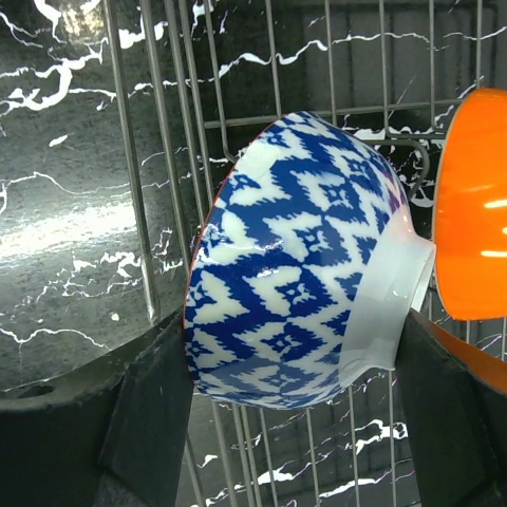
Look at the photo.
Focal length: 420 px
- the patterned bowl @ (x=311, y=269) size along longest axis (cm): 9
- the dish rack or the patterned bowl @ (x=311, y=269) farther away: dish rack
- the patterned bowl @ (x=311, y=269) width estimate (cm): 6
